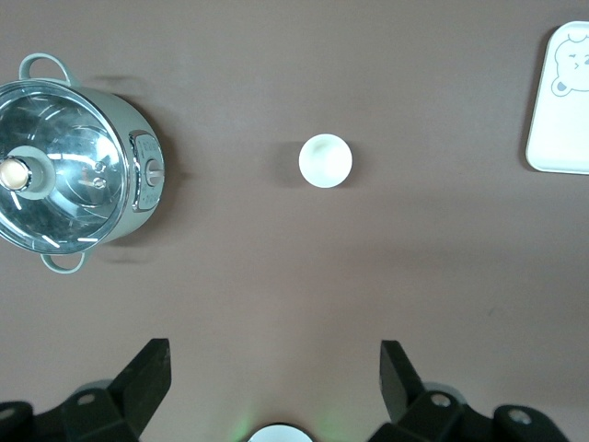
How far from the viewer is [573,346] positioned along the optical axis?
644 millimetres

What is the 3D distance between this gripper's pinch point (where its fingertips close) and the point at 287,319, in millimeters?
512

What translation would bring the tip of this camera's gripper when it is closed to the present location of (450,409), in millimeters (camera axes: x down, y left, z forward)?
(-10, -54, -64)

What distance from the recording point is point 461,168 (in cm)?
59.0

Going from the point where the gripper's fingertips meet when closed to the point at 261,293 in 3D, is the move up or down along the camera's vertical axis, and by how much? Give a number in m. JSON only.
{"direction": "down", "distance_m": 0.063}

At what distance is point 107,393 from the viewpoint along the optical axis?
4.22 inches

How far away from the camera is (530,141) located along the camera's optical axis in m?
0.569

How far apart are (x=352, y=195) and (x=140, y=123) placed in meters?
0.357

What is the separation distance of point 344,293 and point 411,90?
361 mm

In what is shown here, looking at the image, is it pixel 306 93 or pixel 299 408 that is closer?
pixel 306 93

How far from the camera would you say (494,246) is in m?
0.614

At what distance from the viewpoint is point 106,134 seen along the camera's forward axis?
52.7cm

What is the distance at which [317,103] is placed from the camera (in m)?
0.582

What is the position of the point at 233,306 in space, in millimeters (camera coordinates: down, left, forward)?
(151, 119, 664)

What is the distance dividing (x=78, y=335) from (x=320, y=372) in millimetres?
480

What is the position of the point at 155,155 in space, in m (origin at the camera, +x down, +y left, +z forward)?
(-0.107, 0.218, 0.544)

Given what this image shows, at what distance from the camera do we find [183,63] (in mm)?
581

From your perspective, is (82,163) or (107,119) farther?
(82,163)

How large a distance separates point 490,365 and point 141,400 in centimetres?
70.8

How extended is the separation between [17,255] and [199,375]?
16.22 inches

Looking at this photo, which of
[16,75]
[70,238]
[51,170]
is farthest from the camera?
[16,75]

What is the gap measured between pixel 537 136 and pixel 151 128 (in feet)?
2.040

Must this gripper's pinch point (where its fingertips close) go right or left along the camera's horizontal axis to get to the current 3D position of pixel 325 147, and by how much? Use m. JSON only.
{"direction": "right", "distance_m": 0.052}

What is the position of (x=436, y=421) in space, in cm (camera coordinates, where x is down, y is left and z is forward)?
(5.3, -3.7, 9.5)

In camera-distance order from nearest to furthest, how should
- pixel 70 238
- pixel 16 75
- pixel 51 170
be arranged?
pixel 51 170 → pixel 70 238 → pixel 16 75

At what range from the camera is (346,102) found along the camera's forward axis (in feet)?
1.901

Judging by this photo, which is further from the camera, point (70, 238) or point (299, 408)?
point (299, 408)
